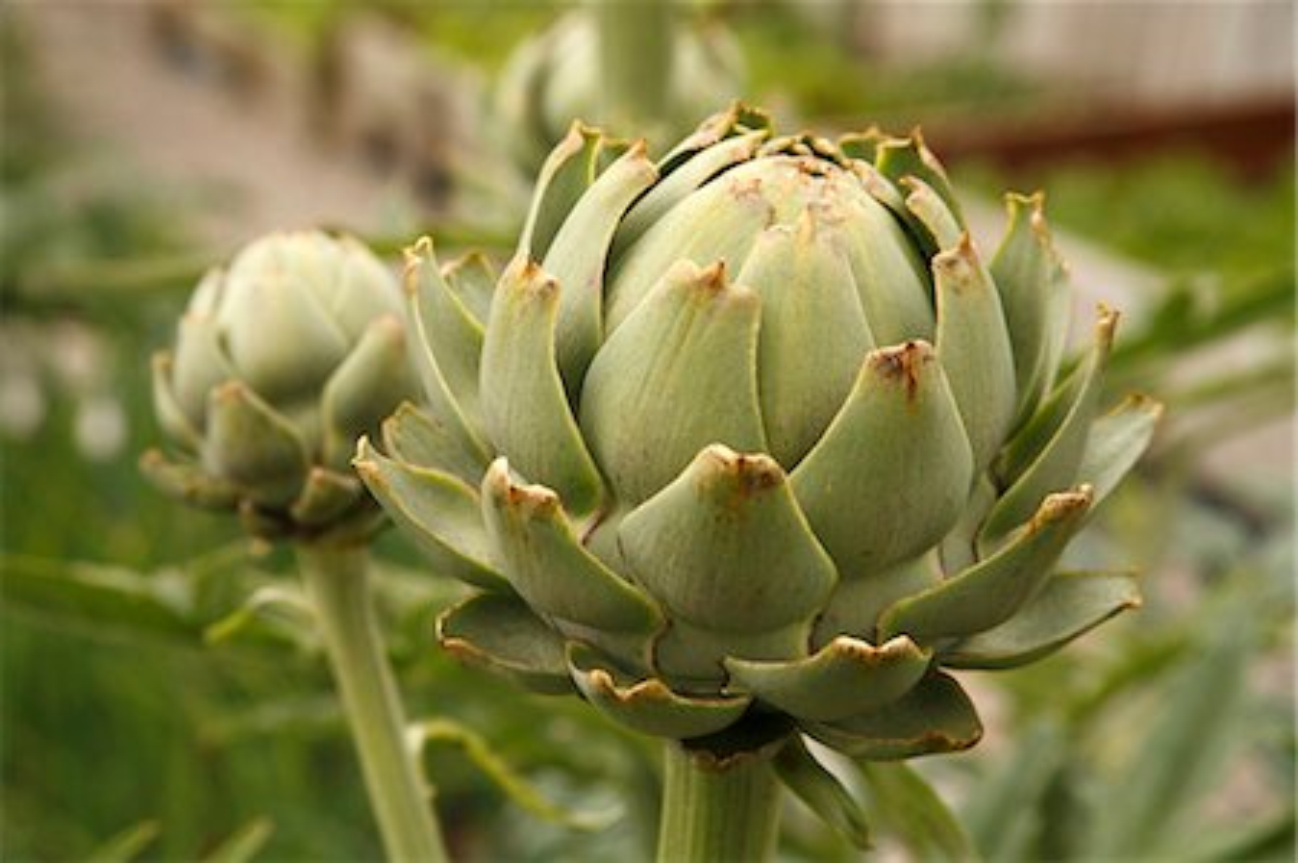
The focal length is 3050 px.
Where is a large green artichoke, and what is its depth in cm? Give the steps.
Position in the image: (760, 443)
Endpoints: (361, 443), (1117, 477)
Apparent span = sqrt((1117 - 361)^2 + (477 - 443)^2) = 757 px
True span: about 11.5 cm
Depth = focal length * true span / apparent span = 3050 * 11.5 / 757 = 46.3 cm
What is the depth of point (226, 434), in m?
0.61
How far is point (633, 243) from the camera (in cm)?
47.4
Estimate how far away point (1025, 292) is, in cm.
48.5
